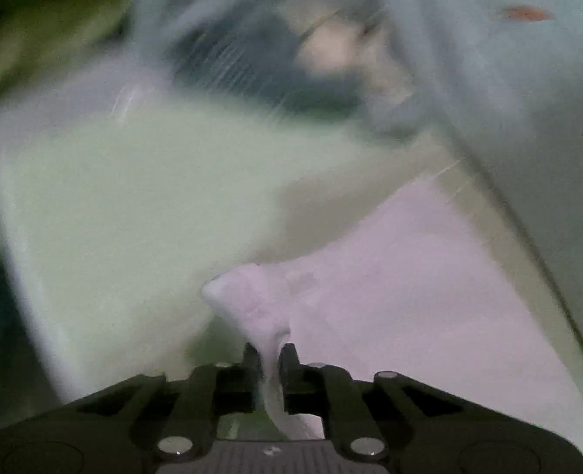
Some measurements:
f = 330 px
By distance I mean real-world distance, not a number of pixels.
distance from point [335, 123] to point [133, 331] is roughly 34.3 cm
A straight line from point [295, 244] to point [82, 265] would be 16.3 cm long.
Looking at point [133, 331] and point [449, 16], the one further back is point [449, 16].
Between point [295, 244] and point [154, 353], the nearer to the camera turns out to be point [154, 353].
The z-distance from the camera to point [335, 123] is 40.3 cm.
Between point [254, 124] and point [82, 265], the object deeper in the scene is point [254, 124].
The actual distance between point [449, 16] and point [154, 353] is close to 63.5 cm.
